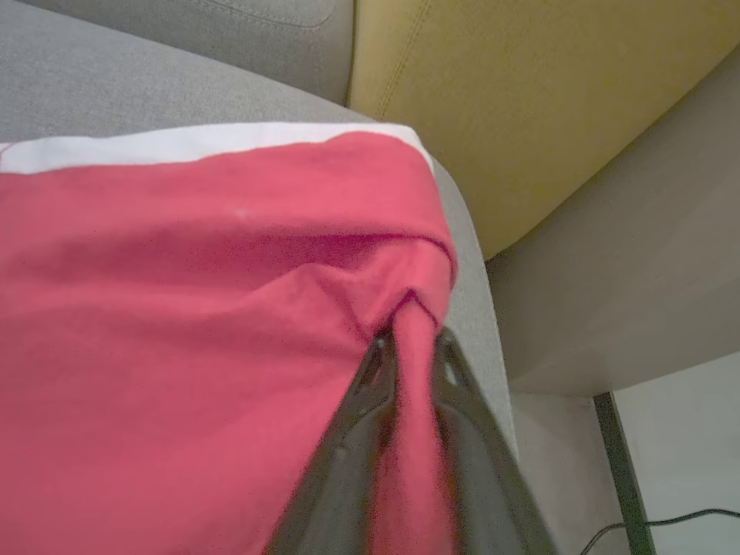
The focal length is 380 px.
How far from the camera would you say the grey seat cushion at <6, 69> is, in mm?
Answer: I'd estimate 214 mm.
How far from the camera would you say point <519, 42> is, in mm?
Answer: Depth: 328 mm.
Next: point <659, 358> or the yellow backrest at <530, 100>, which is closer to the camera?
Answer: The yellow backrest at <530, 100>, it seems.
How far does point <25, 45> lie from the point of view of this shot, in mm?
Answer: Close to 231 mm.
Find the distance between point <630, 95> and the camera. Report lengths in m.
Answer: I'd say 0.363 m.
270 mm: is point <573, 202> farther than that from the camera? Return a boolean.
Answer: true
